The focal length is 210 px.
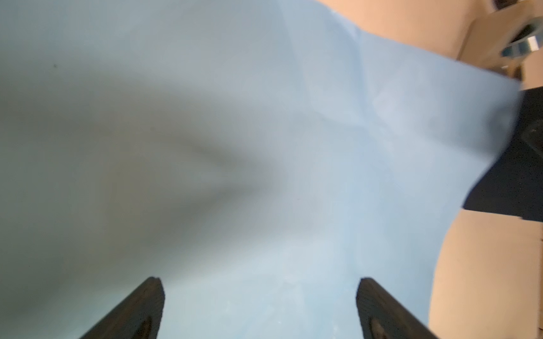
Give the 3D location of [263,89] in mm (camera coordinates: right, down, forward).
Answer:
(-6, -52, 148)

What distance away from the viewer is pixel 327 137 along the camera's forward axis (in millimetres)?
175

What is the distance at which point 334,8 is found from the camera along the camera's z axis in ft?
0.594

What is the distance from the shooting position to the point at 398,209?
0.726 ft

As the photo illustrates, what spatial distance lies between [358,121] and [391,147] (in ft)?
0.164

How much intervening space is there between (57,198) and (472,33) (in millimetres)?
459

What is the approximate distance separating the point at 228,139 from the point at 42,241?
0.102 meters

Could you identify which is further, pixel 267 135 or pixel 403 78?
pixel 403 78

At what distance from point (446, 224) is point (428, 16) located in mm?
233

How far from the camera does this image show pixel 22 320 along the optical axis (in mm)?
91

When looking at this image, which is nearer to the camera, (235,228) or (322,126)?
(235,228)

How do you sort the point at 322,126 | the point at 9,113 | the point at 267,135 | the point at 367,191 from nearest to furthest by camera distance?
the point at 9,113 < the point at 267,135 < the point at 322,126 < the point at 367,191

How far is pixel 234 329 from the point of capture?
139mm

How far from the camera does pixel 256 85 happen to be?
145 millimetres

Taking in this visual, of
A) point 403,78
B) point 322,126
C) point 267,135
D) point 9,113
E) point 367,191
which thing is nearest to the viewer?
point 9,113

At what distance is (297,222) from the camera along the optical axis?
16.2cm

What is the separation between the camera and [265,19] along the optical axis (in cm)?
14.9

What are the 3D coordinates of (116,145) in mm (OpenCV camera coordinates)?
(-81, -12, 108)

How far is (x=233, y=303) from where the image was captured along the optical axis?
139 mm

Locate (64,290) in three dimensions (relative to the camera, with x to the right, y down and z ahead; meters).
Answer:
(-0.100, 0.054, 0.098)

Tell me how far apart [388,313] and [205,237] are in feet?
0.324

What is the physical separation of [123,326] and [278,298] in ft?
0.363
